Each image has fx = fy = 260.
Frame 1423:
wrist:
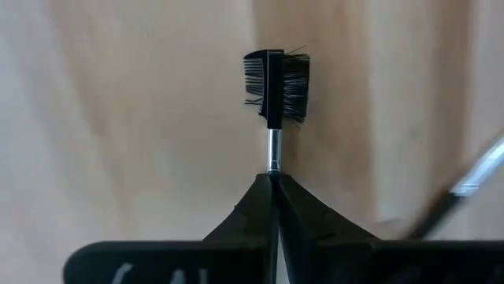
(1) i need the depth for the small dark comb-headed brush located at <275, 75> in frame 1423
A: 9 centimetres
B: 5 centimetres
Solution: A
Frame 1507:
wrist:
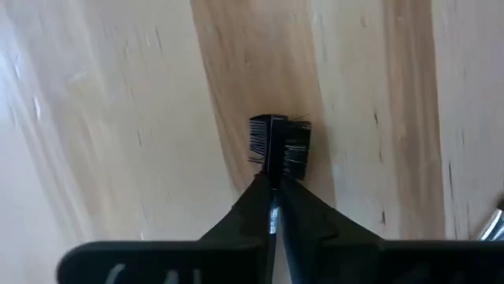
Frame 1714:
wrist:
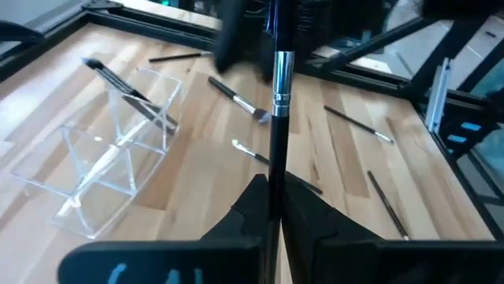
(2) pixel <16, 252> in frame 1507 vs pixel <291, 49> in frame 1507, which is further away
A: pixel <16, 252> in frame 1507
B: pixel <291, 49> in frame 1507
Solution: A
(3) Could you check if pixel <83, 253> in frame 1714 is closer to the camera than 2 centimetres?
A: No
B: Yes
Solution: A
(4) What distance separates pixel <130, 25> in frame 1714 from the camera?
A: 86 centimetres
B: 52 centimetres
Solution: B
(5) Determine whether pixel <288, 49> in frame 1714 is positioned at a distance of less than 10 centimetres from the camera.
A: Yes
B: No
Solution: A
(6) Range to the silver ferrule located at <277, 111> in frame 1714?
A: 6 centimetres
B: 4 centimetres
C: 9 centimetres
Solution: C
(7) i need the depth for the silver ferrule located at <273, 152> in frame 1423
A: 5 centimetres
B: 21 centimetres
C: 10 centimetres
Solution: C
